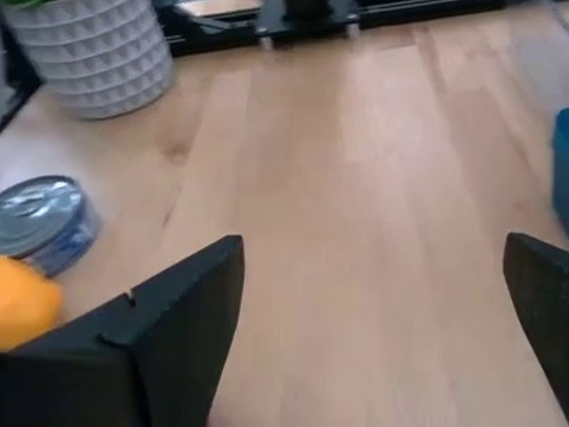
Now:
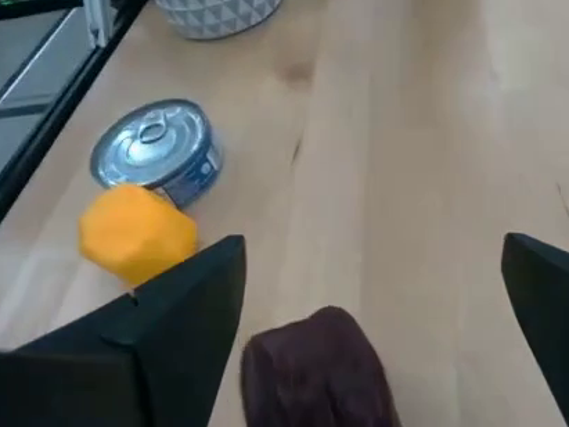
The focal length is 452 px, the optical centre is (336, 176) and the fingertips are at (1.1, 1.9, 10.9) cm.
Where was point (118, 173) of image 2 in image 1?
out of view
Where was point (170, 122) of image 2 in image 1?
[46, 197]
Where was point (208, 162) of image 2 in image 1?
[80, 232]
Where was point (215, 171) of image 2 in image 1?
[89, 240]
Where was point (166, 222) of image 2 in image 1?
[27, 289]
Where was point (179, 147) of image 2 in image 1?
[51, 220]
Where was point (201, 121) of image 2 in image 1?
[77, 195]
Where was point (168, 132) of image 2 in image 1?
[42, 206]
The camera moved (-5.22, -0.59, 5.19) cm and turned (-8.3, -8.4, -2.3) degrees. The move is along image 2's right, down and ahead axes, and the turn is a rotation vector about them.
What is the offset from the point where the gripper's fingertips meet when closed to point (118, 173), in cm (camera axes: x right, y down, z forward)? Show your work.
In image 1: out of view, so can't triangulate
Depth by eye ≈ 29.7 cm
Right of the camera = (x - centre x) · depth / focal length = (118 - 336) · 29.7 / 452 = -14.3 cm
Down from the camera = (y - centre y) · depth / focal length = (173 - 176) · 29.7 / 452 = -0.2 cm
Offset = (right, down, depth) - fingertips = (-14.3, -0.2, 29.7) - (1.1, 1.9, 10.9) = (-15.4, -2.1, 18.8) cm
Between the fingers? no
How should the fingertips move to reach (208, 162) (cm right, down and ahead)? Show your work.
In image 1: (80, 232)
Lens distortion: small
Without the rotation = (80, 232) rotated by (8.3, 8.4, 2.3) degrees = (162, 156)
Shift in x = 162 - 208 = -46 px
Pixels from centre = 162 - 336 = -174 px
Depth = (focal length · move right - pixels from centre · move ahead) / shift = (452 · (-5.22) - (-174) · 5.19) / (-46) = (-2359.44 - (-903.06)) / (-46) = -1456.38 / (-46) = 31.7 cm
Right of the camera = (x - centre x) · depth / focal length = (208 - 336) · 31.7 / 452 = -9.0 cm
Down from the camera = (y - centre y) · depth / focal length = (162 - 176) · 31.7 / 452 = -1.0 cm
Offset = (right, down, depth) - fingertips = (-9.0, -1.0, 31.7) - (1.1, 1.9, 10.9) = (-10.1, -2.9, 20.8) cm
Between the fingers? no
